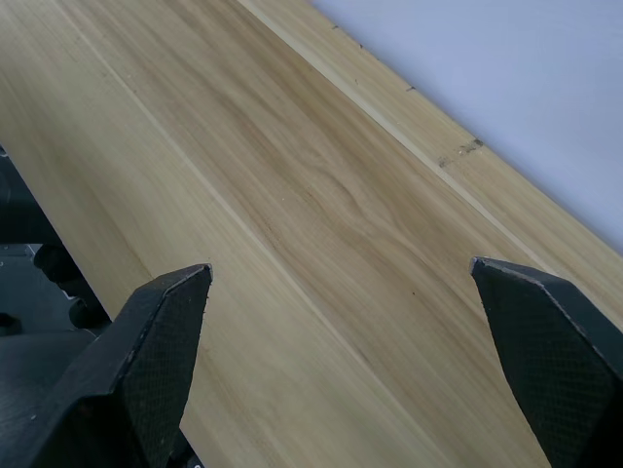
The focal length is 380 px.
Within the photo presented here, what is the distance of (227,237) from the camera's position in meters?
0.248

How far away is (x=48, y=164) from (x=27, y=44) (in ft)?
0.381

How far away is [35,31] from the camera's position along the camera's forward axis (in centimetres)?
30.5

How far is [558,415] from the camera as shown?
6.9cm

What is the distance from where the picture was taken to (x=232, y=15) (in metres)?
0.338

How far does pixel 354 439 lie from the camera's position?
0.662ft

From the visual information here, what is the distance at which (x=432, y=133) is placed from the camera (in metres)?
0.292

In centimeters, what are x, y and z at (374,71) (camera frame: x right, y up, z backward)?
(5.3, 13.8, -31.9)

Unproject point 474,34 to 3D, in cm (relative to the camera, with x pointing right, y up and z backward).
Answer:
(11.9, 14.7, -27.4)

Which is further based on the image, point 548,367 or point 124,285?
point 124,285

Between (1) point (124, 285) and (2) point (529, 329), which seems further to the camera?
(1) point (124, 285)

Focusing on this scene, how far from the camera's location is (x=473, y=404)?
0.691 feet

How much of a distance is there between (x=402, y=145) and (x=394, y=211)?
0.190 ft

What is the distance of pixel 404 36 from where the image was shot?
32.5cm

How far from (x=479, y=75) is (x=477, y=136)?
0.150 ft

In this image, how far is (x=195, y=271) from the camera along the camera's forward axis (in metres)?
0.093

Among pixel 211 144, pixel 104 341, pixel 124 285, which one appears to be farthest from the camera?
pixel 211 144

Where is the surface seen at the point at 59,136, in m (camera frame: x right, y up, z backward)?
(-0.185, 0.073, -0.274)

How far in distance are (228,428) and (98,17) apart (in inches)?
13.45

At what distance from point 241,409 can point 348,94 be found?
0.241 m

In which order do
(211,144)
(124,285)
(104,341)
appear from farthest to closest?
(211,144) → (124,285) → (104,341)

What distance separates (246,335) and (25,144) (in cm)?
21.4

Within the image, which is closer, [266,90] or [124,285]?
[124,285]
